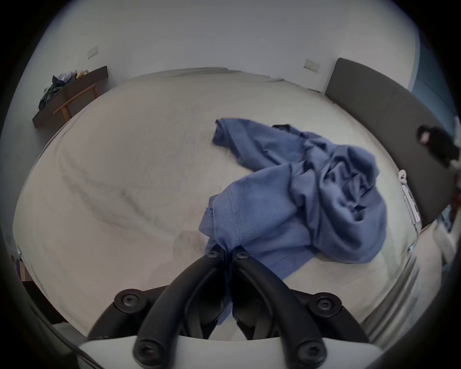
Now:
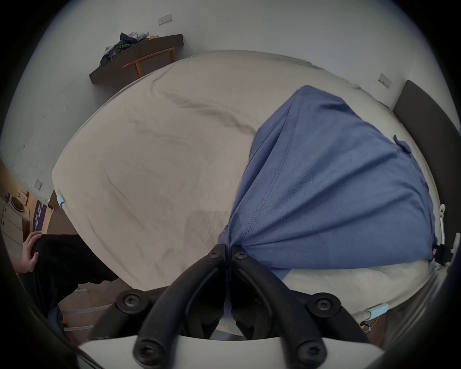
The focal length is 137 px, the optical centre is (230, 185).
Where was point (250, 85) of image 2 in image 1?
[116, 125]
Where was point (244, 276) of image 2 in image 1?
on the gripper
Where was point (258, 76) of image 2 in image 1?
[135, 108]
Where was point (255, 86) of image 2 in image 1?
[118, 126]
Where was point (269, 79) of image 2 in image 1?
[142, 109]
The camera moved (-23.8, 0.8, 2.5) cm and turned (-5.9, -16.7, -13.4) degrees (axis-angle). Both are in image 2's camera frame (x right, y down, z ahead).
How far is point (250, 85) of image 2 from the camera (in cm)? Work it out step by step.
In image 1: (116, 125)
Lens distortion: too large to triangulate
Estimated depth ≈ 30.3 cm
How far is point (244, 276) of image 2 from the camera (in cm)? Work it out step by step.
In image 1: it moves with the camera, so can't triangulate
Estimated depth ≈ 6.7 cm
